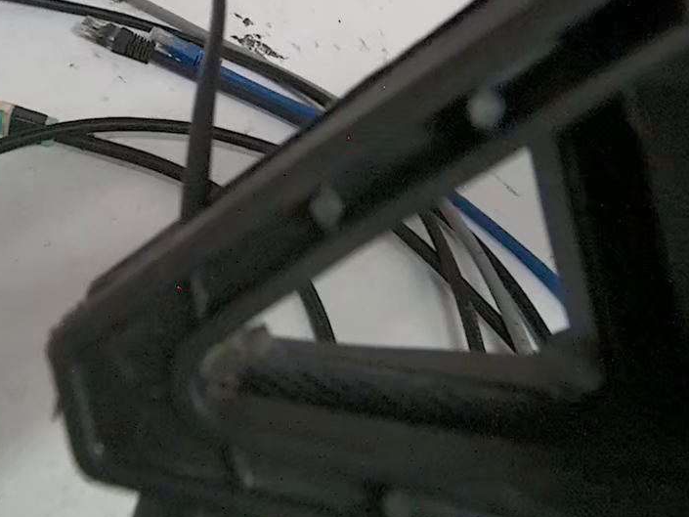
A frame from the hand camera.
> For this image, determine the depth of pixel (157, 461).
a. 9.9cm
b. 6.6cm
b.
> For pixel (1, 182) and pixel (159, 505), how much farther from the camera is the first?
a. 16.5cm
b. 8.8cm
c. 30.8cm
d. 4.7cm
a.
> distance camera pixel (358, 178)
a. 3.4cm
b. 10.5cm
c. 6.0cm
d. 18.4cm
c.
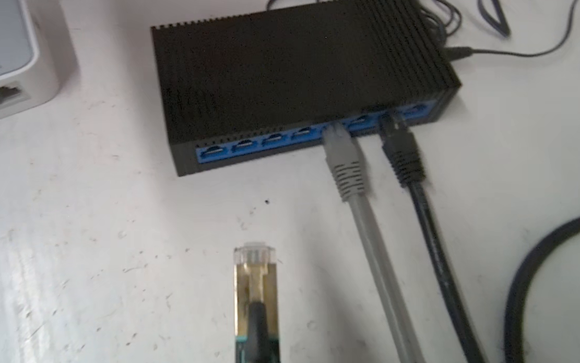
> For this image, determine the depth of pixel (359, 313).
a. 130.6cm
b. 31.4cm
c. 64.1cm
d. 15.4cm
d.
> For pixel (110, 10) and pixel (34, 184), how much farther from the camera is the first?
a. 9.2cm
b. 2.6cm
c. 17.3cm
d. 4.9cm
d.
> distance camera pixel (24, 107)
a. 17.2cm
b. 8.5cm
c. 12.1cm
a.
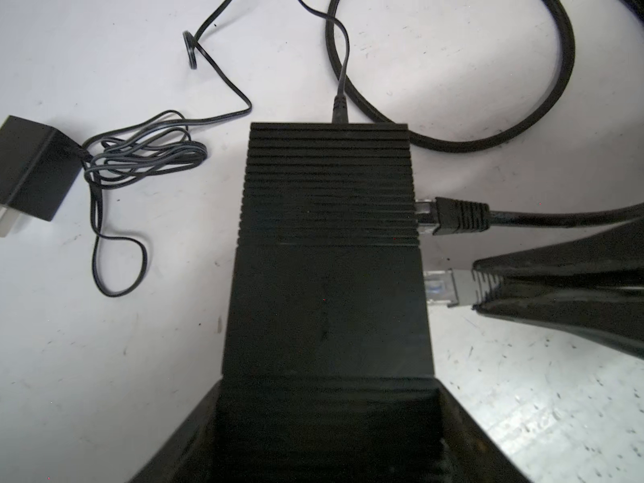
> For this image, determine the depth of pixel (412, 119).
a. 146.7cm
b. 73.5cm
c. 18.4cm
d. 36.8cm
c.
> For pixel (215, 170) and pixel (173, 373), how much farther from the camera is the first?
a. 6.2cm
b. 1.6cm
c. 11.9cm
d. 3.2cm
d.
> distance camera pixel (400, 107)
a. 12.0cm
b. 18.7cm
b.
